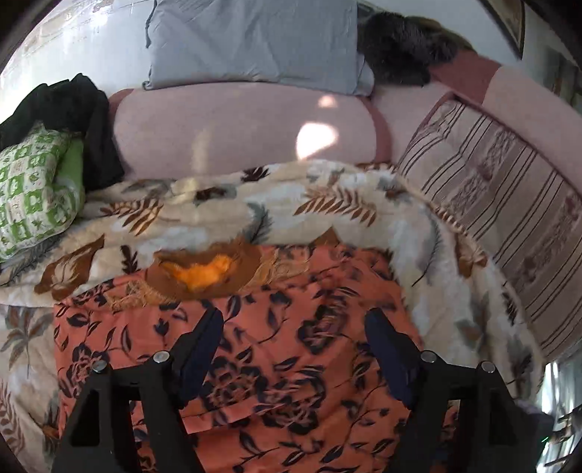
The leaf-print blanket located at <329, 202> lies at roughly 45 cm from the camera.
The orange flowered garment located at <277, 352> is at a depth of 22 cm.
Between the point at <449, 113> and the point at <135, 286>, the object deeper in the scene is the point at <449, 113>.
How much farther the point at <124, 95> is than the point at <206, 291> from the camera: 10 cm.
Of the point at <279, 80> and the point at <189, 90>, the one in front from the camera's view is the point at <189, 90>.
